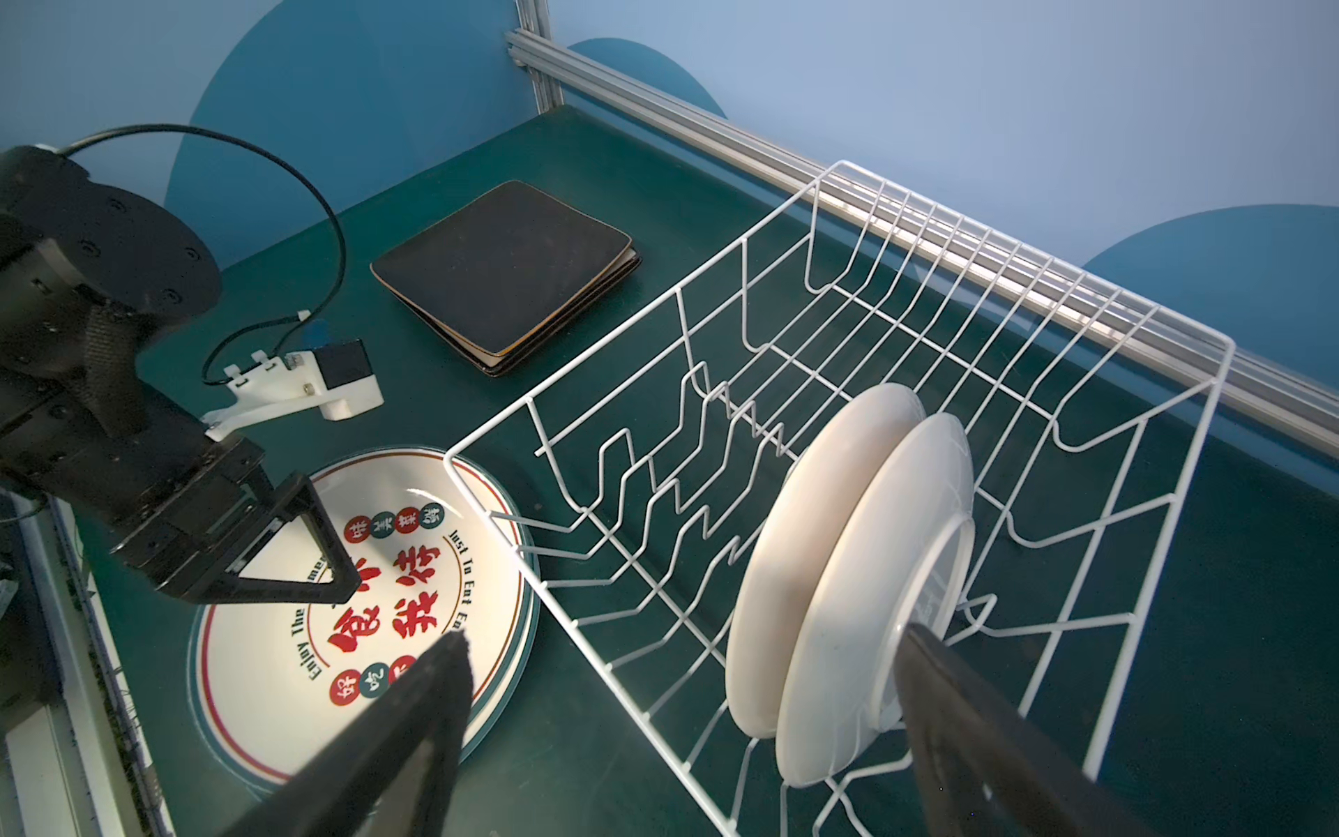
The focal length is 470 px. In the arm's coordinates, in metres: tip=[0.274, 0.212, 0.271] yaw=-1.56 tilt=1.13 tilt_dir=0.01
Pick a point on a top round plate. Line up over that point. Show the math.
Top round plate: pixel (290, 667)
Spot straight below the gripper: (663, 734)
Offset right in the image ~ -0.253 m
Offset up in the image ~ 0.036 m
Image right, in the arm's axes = (cos(yaw), sin(yaw)) = (cos(-1.56), sin(-1.56)) = (0.011, -1.000)
Image up, in the arm's axes = (-sin(yaw), cos(yaw)) = (1.000, 0.011)
Move = offset right * image right + offset up * image up = -0.253 * (0.011, -1.000) + 0.036 * (1.000, 0.011) = (0.033, 0.253) m
Goal = tip + move = (0.274, 0.212) + (0.033, 0.253) = (0.307, 0.465) m
Length of the move = sqrt(0.033**2 + 0.253**2) = 0.255 m
Lined up already (within 0.02 m)? 0.255 >= 0.02, so no
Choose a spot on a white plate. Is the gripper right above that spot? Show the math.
White plate: pixel (830, 478)
Spot straight below the gripper: (663, 734)
Offset right in the image ~ 0.072 m
Offset up in the image ~ 0.078 m
Image right, in the arm's axes = (cos(yaw), sin(yaw)) = (cos(-1.56), sin(-1.56)) = (0.011, -1.000)
Image up, in the arm's axes = (-sin(yaw), cos(yaw)) = (1.000, 0.011)
Move = offset right * image right + offset up * image up = 0.072 * (0.011, -1.000) + 0.078 * (1.000, 0.011) = (0.079, -0.071) m
Goal = tip + move = (0.274, 0.212) + (0.079, -0.071) = (0.353, 0.141) m
Length of the move = sqrt(0.079**2 + (-0.071)**2) = 0.106 m
Lined up (within 0.02 m)? 0.106 >= 0.02, so no
